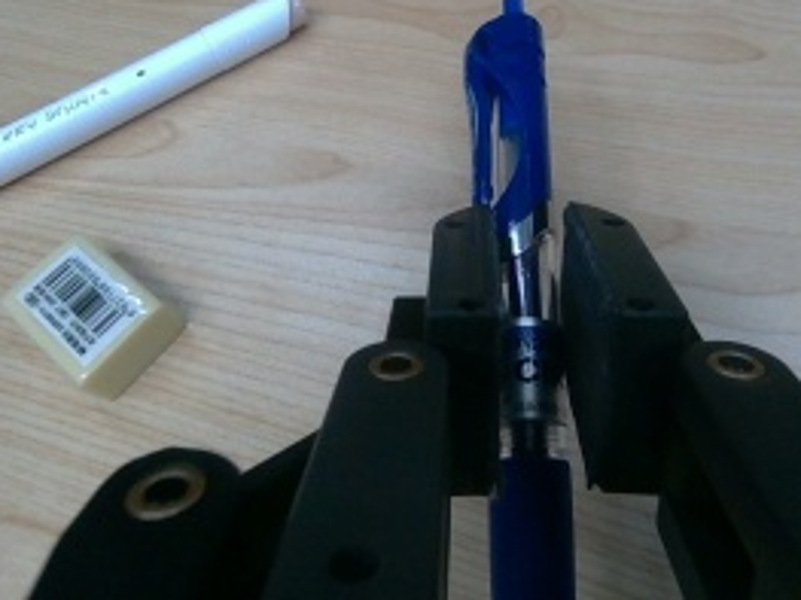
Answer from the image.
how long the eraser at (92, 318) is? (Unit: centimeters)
3.3
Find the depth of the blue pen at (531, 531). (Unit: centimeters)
8.6
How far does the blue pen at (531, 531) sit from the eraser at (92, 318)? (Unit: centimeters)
10.3
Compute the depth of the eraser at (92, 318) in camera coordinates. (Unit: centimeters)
13.8
